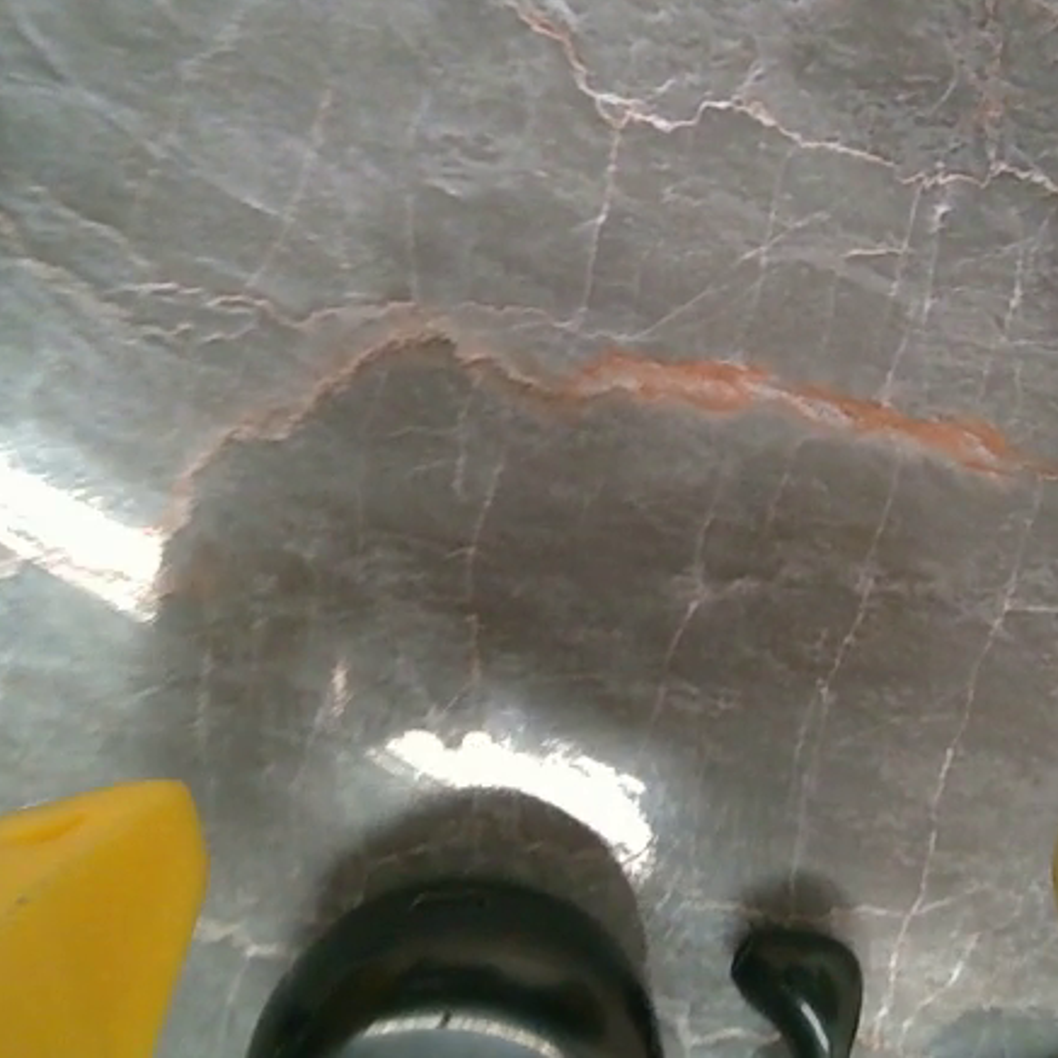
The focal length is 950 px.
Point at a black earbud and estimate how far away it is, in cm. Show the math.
Location: (800, 989)
Edge pixels: (739, 990), (860, 990)
Span in pixels = 860 − 739 = 121 px
True span ≈ 1.5 cm
Distance = focal length × true span ÷ span in pixels = 950 × 1.5 ÷ 121 = 11.8 cm
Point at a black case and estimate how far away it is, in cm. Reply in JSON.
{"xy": [461, 972], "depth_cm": 10.5}
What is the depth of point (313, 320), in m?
0.10
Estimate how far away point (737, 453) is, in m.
0.11
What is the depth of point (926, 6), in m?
0.11
